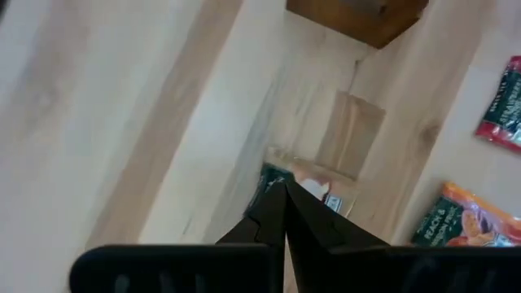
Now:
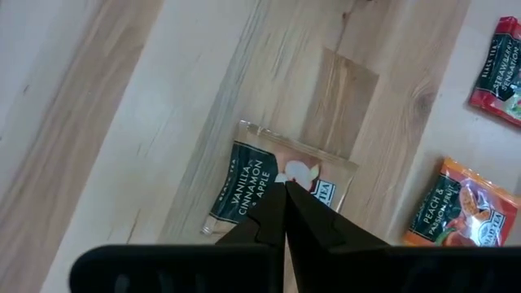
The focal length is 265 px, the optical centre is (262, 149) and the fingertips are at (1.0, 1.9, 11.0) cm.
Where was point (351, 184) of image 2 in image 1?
[357, 200]
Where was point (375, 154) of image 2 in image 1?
[381, 176]
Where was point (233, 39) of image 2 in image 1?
[265, 85]
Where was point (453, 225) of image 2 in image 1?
[455, 243]
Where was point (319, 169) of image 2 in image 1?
[329, 186]
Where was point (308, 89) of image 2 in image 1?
[323, 123]
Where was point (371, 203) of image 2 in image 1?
[375, 218]
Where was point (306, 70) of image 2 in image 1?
[322, 107]
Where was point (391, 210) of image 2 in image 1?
[394, 226]
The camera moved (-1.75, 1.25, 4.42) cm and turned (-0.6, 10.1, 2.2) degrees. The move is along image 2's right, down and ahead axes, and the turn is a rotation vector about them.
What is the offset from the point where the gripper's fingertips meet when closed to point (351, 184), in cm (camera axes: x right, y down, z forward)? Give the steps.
Match in image 1: (357, 200)
Lens distortion: small
Without the rotation = (357, 200) rotated by (0.6, -10.1, -2.2) degrees = (309, 192)
Parallax in x = 309 − 351 = -42 px
Pixels from centre = 309 − 262 = 47 px
Depth = (focal length × move right − pixels from centre × move ahead) / parallax = (265 × (-1.75) − 47 × 4.42) / (-42) = (-463.75 − 207.74) / (-42) = -671.49 / (-42) = 16.0 cm
Right of the camera = (x − centre x) × depth / focal length = (351 − 262) × 16.0 / 265 = 5.4 cm
Down from the camera = (y − centre y) × depth / focal length = (184 − 149) × 16.0 / 265 = 2.1 cm
From the fingertips = (right, down, depth) − fingertips = (5.4, 2.1, 16.0) − (1.0, 1.9, 11.0) = (4.4, 0.2, 5.0) cm
Would the fingertips close on that exact spot? no
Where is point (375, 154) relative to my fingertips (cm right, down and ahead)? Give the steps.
Match in image 1: (381, 176)
Lens distortion: small
Without the rotation = (381, 176) rotated by (0.6, -10.1, -2.2) degrees = (329, 168)
Parallax in x = 329 − 375 = -46 px
Pixels from centre = 329 − 262 = 67 px
Depth = (focal length × move right − pixels from centre × move ahead) / parallax = (265 × (-1.75) − 67 × 4.42) / (-46) = (-463.75 − 296.14) / (-46) = -759.89 / (-46) = 16.5 cm
Right of the camera = (x − centre x) × depth / focal length = (375 − 262) × 16.5 / 265 = 7.0 cm
Down from the camera = (y − centre y) × depth / focal length = (154 − 149) × 16.5 / 265 = 0.3 cm
From the fingertips = (right, down, depth) − fingertips = (7.0, 0.3, 16.5) − (1.0, 1.9, 11.0) = (6.0, -1.6, 5.5) cm
Would the fingertips close on that exact spot? no
